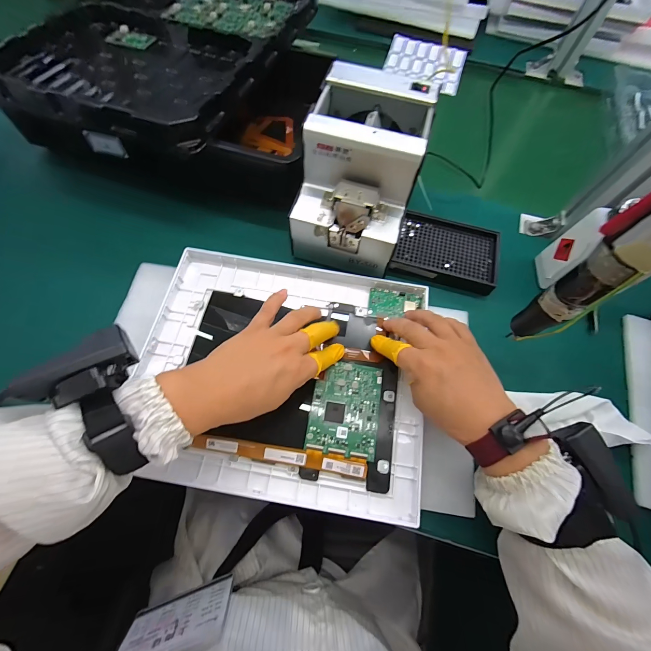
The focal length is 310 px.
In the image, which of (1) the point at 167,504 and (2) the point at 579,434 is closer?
(2) the point at 579,434

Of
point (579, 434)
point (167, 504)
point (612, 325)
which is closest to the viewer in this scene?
point (579, 434)

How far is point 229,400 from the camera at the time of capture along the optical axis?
24.7 cm

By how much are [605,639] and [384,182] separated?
40.9cm

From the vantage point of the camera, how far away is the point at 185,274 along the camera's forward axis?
1.265ft

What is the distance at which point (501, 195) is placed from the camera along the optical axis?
782 millimetres

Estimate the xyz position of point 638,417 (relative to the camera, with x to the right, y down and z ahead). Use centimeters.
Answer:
(37.0, 10.9, 36.3)

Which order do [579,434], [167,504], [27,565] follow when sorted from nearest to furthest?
[579,434] → [27,565] → [167,504]

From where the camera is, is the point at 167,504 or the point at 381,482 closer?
the point at 381,482

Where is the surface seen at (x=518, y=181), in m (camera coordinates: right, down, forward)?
(0.468, -0.350, 0.745)

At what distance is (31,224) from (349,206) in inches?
19.96

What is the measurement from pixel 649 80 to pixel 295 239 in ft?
2.512

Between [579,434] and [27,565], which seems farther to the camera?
[27,565]

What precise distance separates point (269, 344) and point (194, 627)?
0.248 metres

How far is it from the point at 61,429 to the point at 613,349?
0.554 metres

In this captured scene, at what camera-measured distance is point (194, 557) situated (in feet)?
1.387

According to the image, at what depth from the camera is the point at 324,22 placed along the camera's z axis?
25.61 inches

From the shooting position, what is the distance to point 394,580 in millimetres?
428

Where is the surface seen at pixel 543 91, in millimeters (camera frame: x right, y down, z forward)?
(446, -478, 628)

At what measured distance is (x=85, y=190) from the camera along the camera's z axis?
19.95 inches

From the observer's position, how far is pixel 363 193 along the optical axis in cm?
32.9

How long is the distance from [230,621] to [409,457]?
0.210m

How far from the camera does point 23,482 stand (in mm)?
172
